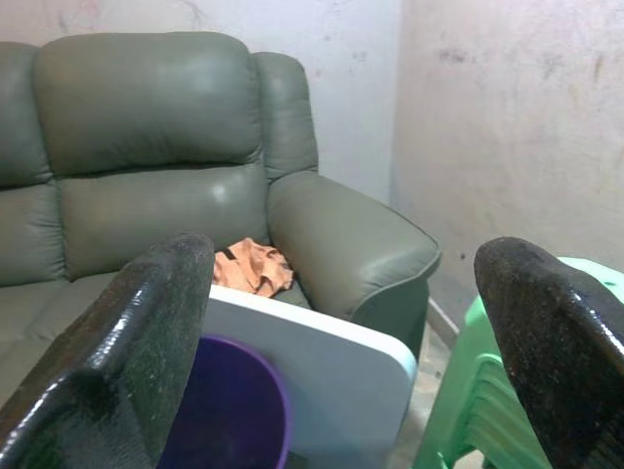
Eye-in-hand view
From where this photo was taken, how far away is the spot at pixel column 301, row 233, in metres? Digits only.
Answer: 0.925
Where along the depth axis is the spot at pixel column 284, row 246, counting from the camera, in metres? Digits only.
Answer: 0.988
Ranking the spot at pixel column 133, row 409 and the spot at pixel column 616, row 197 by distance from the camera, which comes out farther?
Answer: spot at pixel column 616, row 197
